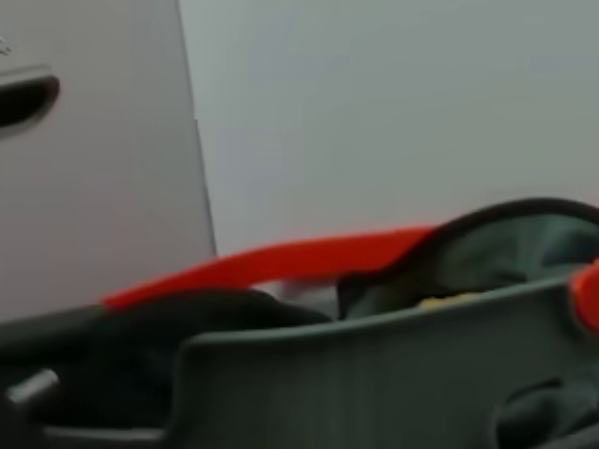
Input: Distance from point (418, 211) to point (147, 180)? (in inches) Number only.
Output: 8.3
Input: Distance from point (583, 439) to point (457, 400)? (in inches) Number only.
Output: 2.7
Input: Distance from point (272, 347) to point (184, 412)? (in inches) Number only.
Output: 2.0
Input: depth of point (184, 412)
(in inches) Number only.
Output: 18.4
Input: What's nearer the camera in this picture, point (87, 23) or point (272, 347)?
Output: point (272, 347)
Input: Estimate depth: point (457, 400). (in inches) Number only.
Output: 18.1
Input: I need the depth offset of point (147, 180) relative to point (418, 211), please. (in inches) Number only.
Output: 4.8
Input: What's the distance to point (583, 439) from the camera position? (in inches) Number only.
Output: 19.5
